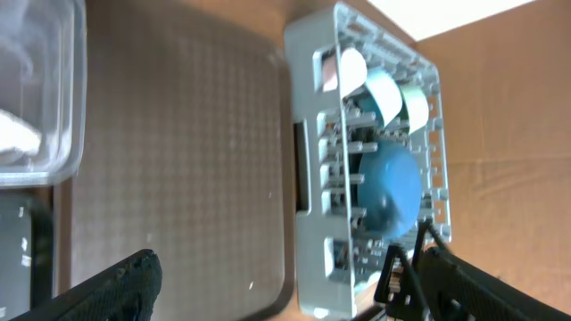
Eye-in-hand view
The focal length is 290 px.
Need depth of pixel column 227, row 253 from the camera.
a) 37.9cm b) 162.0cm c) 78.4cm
a)
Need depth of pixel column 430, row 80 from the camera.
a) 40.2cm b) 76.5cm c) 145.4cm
b)
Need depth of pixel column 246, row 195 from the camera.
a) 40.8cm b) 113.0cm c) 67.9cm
a)
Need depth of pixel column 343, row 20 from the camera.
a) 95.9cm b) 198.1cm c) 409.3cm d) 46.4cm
d)
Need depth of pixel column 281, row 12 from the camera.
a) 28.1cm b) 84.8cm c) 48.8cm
c)
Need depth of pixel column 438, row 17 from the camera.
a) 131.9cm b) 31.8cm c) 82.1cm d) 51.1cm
c)
